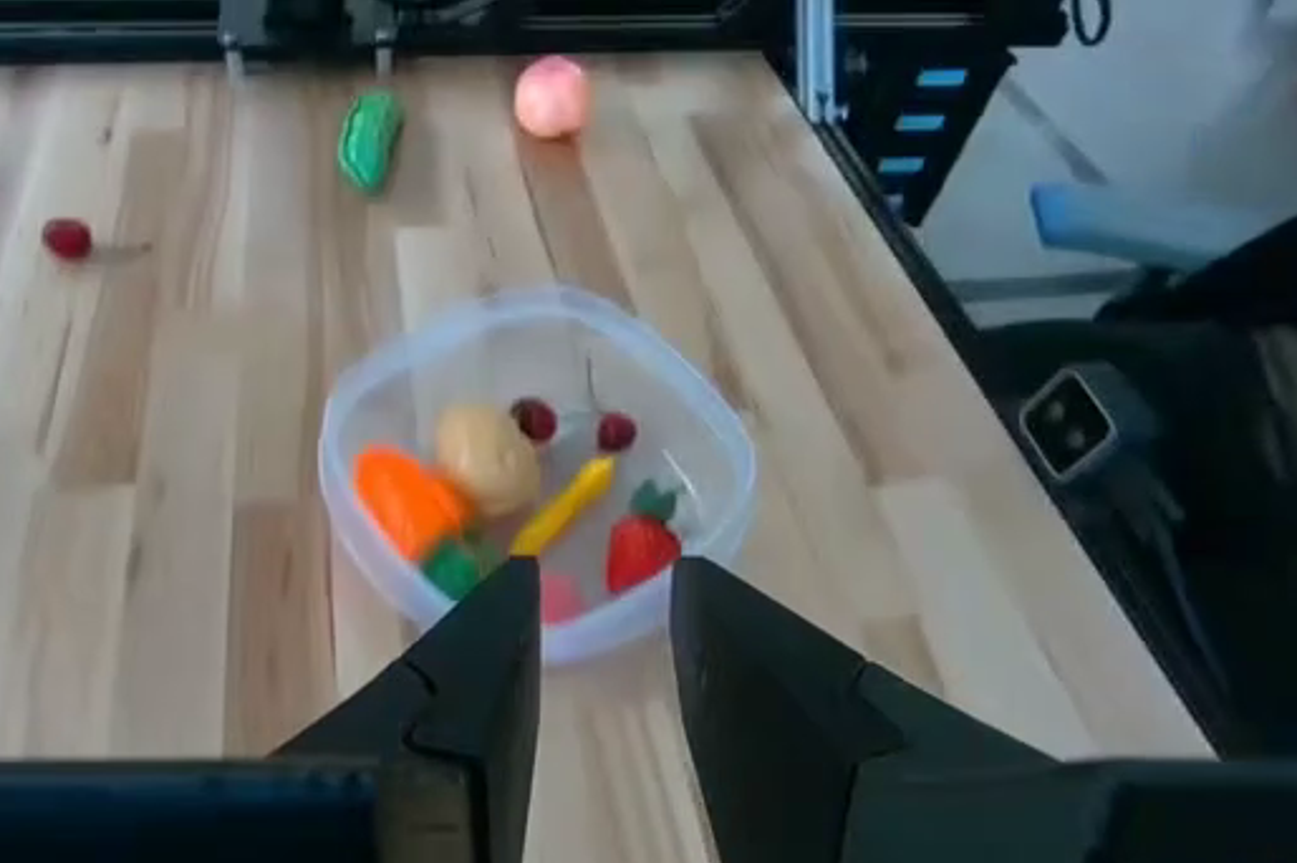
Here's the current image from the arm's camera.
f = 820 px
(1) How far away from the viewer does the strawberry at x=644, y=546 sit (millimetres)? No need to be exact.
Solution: 350 mm
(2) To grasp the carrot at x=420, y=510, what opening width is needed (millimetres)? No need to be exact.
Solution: 30 mm
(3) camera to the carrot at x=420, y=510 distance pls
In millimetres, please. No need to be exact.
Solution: 334 mm
